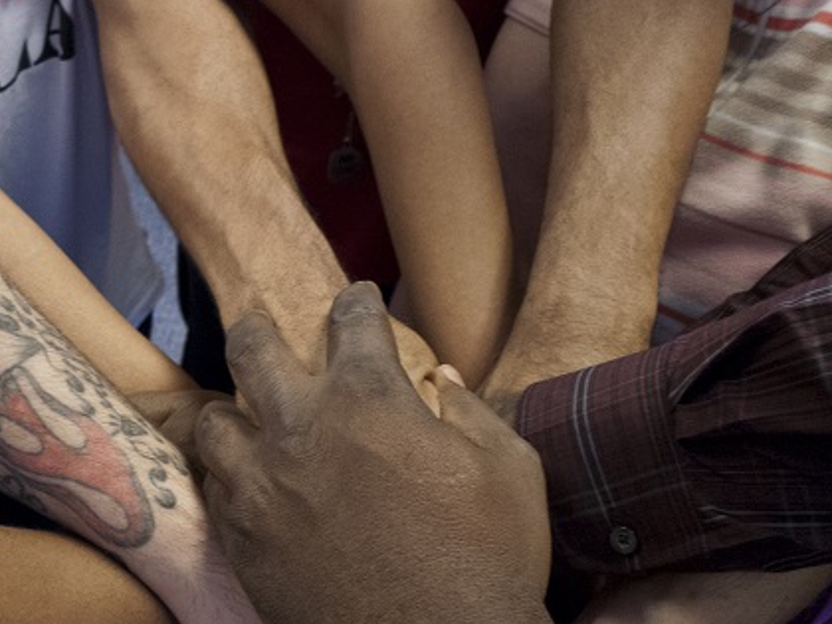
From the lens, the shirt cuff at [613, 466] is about 83.5 cm away.
